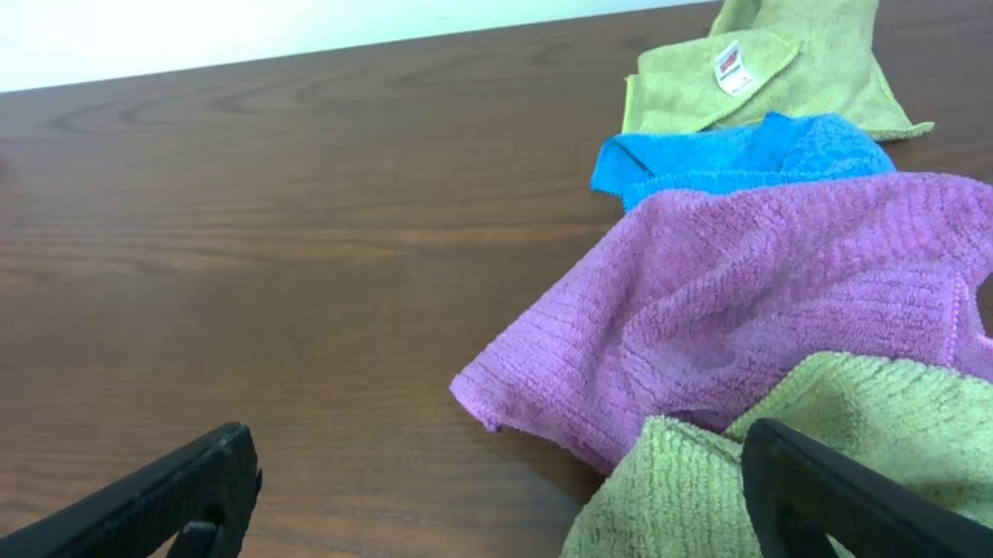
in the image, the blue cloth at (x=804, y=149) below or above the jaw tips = above
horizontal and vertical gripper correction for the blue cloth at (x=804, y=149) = 18.3 cm to the right, then 1.7 cm up
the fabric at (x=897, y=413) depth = 16.3 cm
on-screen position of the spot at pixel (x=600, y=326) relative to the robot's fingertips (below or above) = above
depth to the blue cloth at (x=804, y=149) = 29.4 cm
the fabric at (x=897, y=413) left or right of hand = right
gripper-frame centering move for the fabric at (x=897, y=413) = 13.2 cm to the right, then 3.7 cm down
